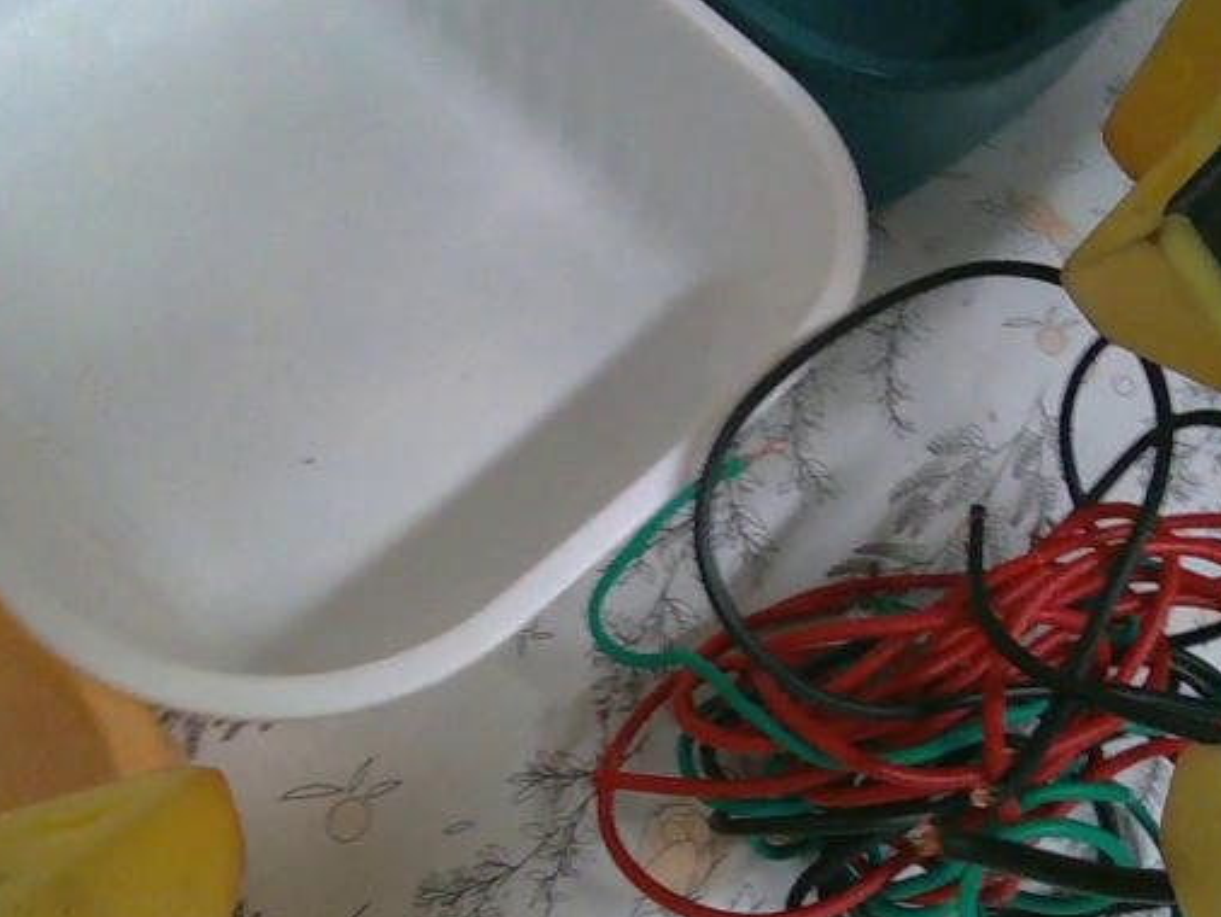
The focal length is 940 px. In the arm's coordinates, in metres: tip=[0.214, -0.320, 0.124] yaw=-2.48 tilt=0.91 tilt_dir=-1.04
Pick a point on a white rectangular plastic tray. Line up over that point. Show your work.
White rectangular plastic tray: pixel (360, 230)
Going straight down, the gripper lands at: (620, 856)
Offset right in the image ≈ -0.066 m
Offset up in the image ≈ 0.144 m
Image right, in the arm's axes = (cos(yaw), sin(yaw)) = (cos(-2.48), sin(-2.48)) = (-0.789, -0.614)
Image up, in the arm's axes = (-sin(yaw), cos(yaw)) = (0.614, -0.789)
Move = offset right × image right + offset up × image up = -0.066 × (-0.789, -0.614) + 0.144 × (0.614, -0.789) = (0.140, -0.073) m
Target = tip + move = (0.214, -0.320) + (0.140, -0.073) = (0.354, -0.393) m
Length of the move = √(0.140² + (-0.073)²) = 0.158 m
Lined up before moving (within 0.02 m)? 0.158 ≥ 0.02, so no
